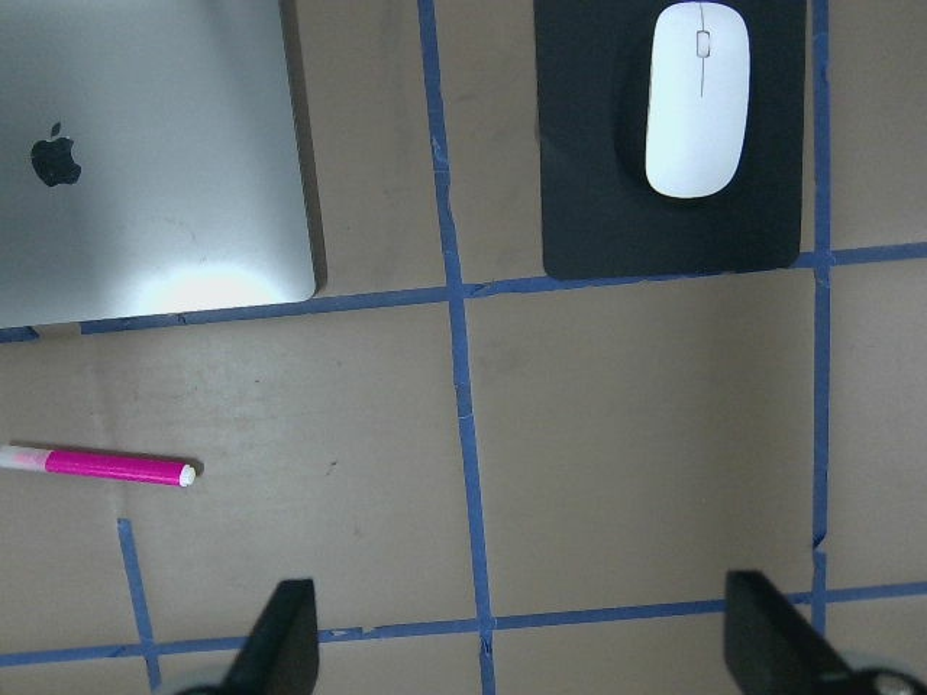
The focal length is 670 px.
Question: how should the end effector move to reach the mouse at (700, 54), relative to itself
A. 123 mm left / 201 mm up / 255 mm forward
B. 123 mm right / 201 mm down / 255 mm forward
C. 123 mm right / 201 mm up / 255 mm forward
D. 123 mm left / 201 mm down / 255 mm forward
Answer: C

